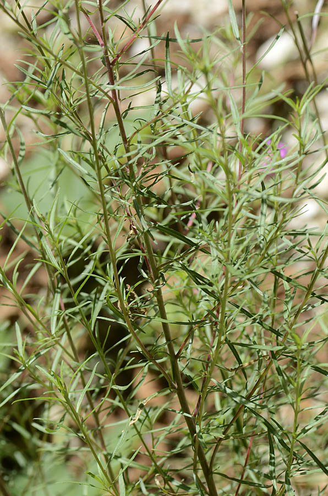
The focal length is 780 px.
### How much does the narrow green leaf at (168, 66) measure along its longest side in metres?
~0.026 metres.

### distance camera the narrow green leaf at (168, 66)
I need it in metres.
~0.313 metres.

